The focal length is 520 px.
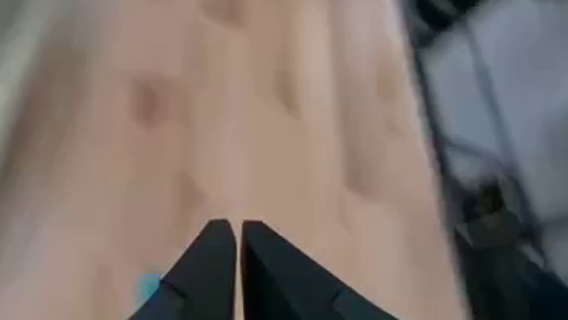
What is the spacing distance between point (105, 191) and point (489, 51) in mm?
2743

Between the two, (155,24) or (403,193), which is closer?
(155,24)

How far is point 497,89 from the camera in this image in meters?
2.565

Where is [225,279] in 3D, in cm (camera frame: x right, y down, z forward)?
(-0.9, 1.8, 7.7)

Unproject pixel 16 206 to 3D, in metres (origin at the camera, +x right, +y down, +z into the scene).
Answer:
(-0.135, 0.023, 0.243)

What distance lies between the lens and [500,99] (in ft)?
8.326

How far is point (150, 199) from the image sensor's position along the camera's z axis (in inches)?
11.43

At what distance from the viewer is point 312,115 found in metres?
0.407

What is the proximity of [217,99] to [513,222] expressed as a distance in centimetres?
22.4

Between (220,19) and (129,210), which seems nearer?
(129,210)

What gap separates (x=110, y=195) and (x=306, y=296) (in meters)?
0.227

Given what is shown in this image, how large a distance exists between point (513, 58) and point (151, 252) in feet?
9.488

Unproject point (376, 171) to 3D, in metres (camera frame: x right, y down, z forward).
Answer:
(0.069, 0.009, 0.417)

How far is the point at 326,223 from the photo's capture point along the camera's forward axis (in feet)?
1.181

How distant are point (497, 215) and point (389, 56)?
7.31 inches

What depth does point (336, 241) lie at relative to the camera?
0.357 m

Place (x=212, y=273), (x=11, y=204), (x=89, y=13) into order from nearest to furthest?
(x=212, y=273), (x=11, y=204), (x=89, y=13)

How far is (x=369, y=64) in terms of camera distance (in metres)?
0.485

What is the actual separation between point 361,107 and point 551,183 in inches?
87.74

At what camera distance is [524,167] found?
233.9 cm

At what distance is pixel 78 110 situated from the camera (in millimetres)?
290

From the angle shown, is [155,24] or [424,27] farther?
[424,27]

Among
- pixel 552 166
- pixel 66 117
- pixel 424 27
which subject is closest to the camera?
pixel 66 117
